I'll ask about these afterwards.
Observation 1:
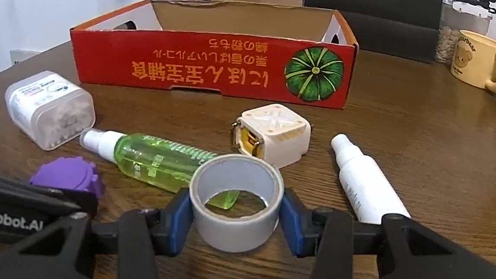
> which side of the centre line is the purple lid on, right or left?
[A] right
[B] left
B
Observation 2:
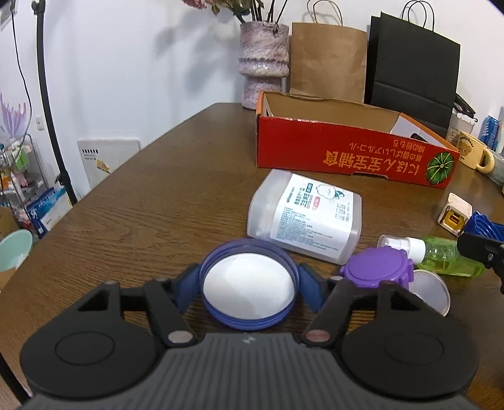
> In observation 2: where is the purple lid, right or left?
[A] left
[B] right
B
